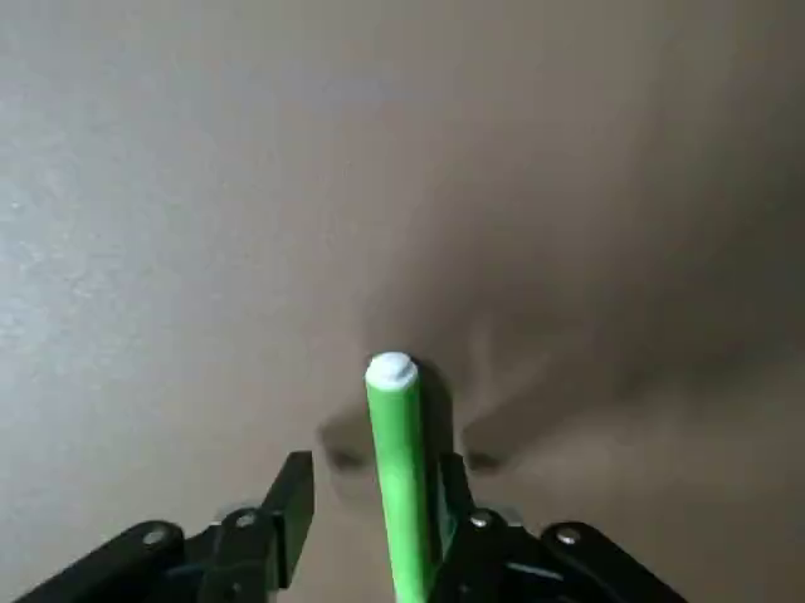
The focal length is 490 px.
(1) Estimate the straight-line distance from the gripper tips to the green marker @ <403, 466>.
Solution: 0.4in
